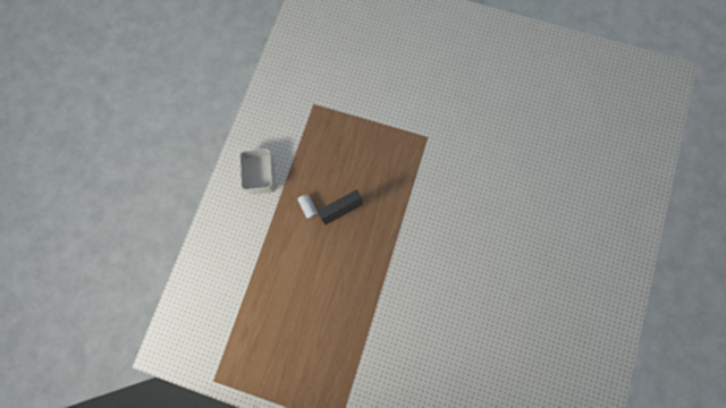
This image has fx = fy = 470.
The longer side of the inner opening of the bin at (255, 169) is 8.7 centimetres.
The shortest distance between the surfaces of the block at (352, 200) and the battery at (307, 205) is 0.9 centimetres.
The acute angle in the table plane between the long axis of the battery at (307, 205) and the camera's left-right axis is 63°.
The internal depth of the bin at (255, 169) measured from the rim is 4.3 centimetres.
